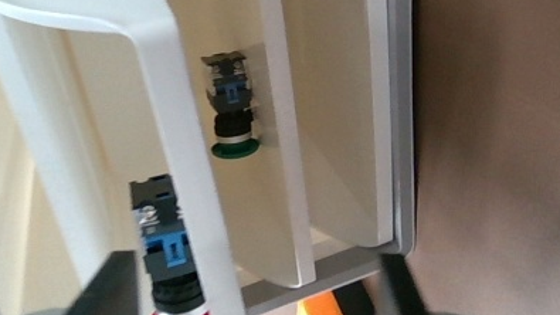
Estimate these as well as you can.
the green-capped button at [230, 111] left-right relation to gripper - left
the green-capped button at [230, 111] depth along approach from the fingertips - 10in
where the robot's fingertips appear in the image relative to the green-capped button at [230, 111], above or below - below
